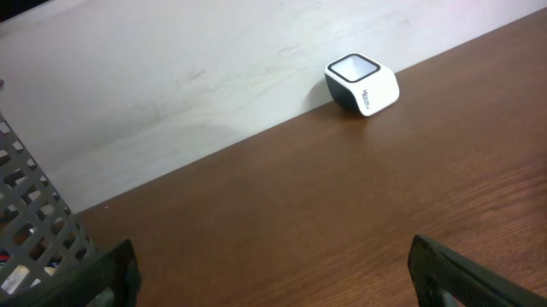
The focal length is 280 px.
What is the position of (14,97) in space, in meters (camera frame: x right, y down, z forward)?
(-0.506, -0.111, 0.535)

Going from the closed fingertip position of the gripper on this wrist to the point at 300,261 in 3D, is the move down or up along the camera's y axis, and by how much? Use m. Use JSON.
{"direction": "down", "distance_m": 0.085}

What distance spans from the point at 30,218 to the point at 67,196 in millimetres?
427

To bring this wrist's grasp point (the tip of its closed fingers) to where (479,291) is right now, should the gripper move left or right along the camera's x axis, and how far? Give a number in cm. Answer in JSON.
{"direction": "right", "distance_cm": 4.9}

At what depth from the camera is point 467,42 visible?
0.631 meters

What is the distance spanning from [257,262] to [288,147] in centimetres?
25.7

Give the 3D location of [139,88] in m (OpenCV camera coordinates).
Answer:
(-0.276, -0.135, 0.563)

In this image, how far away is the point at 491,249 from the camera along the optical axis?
0.240 metres

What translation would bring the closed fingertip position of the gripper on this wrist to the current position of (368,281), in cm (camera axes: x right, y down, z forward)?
(8.9, 8.6, 16.3)

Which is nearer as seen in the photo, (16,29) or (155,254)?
(155,254)

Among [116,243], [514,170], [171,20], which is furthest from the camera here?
[171,20]

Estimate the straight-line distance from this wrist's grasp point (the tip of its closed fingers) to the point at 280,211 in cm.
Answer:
29.8

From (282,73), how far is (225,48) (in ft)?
0.426

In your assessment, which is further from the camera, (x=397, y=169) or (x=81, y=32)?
(x=81, y=32)

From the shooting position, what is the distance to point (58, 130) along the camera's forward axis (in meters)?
0.573

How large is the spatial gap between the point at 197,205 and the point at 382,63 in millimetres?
502

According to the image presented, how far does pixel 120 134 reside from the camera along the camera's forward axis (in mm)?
597

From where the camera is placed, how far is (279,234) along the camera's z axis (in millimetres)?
353

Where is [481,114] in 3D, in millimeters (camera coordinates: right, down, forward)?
(300, -58, 399)

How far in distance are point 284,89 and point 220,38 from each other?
16.9 cm

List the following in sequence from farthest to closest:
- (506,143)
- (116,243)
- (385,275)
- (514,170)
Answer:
(116,243)
(506,143)
(514,170)
(385,275)

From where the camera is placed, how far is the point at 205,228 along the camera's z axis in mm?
420

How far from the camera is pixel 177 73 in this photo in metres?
0.564

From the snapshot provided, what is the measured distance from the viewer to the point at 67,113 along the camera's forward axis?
0.562m

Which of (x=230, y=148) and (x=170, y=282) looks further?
(x=230, y=148)

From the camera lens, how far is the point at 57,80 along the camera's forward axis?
21.01 inches

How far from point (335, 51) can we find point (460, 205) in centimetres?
41.8
